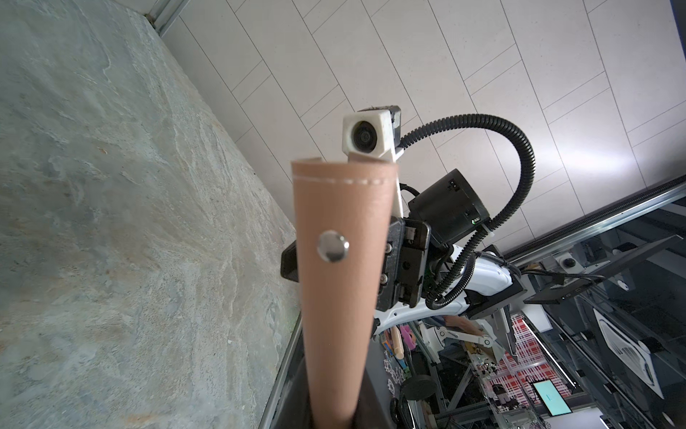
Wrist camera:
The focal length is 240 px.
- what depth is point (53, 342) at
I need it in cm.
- 19.3 cm
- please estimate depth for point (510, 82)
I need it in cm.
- 62.1 cm
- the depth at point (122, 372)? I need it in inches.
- 8.7 in
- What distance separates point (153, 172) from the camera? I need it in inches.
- 14.8 in
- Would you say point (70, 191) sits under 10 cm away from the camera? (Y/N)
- N
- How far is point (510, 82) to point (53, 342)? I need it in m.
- 0.877 m
